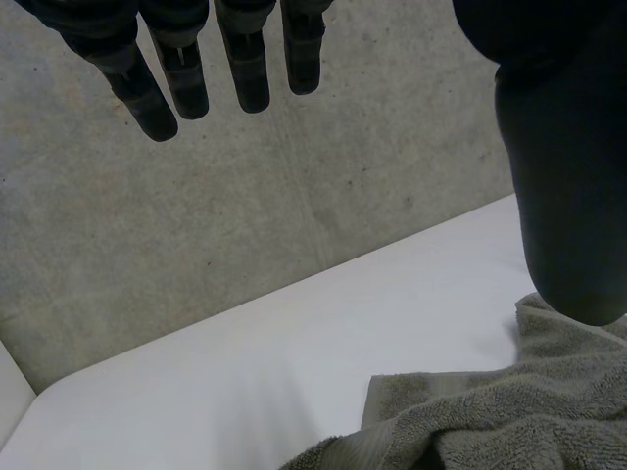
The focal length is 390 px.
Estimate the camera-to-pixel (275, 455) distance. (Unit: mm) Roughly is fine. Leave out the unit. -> 385
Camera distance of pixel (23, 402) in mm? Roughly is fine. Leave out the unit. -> 609
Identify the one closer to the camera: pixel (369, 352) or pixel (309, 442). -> pixel (309, 442)
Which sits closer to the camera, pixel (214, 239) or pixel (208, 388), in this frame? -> pixel (208, 388)
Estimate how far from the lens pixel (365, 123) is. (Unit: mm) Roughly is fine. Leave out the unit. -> 740
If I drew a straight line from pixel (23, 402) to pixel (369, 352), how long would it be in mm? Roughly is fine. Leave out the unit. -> 561
